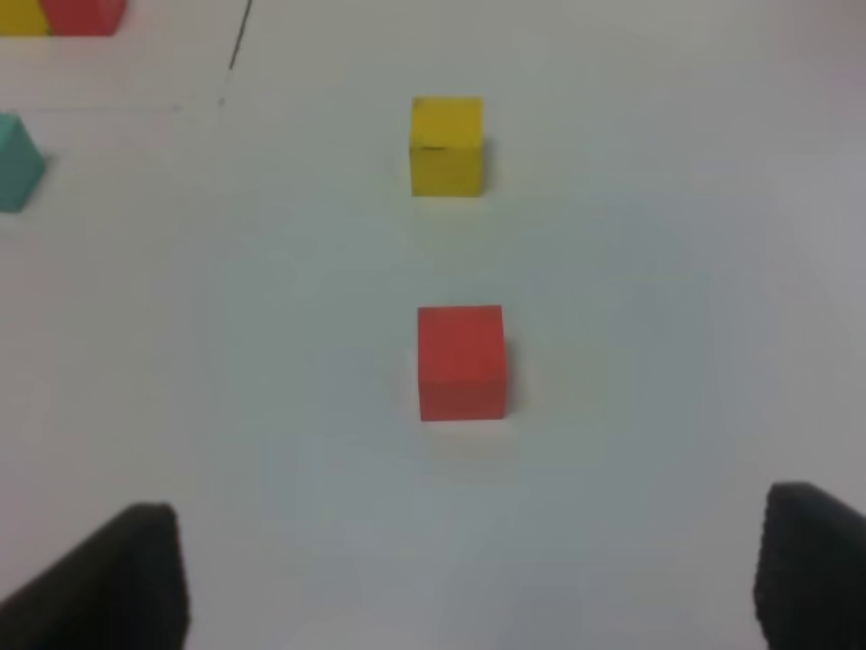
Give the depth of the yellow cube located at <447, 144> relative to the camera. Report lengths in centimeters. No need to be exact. 45 cm
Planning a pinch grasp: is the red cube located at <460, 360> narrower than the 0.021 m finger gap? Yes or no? no
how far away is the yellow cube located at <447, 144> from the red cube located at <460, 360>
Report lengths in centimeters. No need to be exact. 14 cm
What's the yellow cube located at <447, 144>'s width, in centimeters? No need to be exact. 4 cm
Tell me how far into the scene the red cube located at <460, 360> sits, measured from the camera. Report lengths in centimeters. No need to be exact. 37 cm
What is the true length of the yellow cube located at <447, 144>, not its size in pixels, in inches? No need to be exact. 2 in
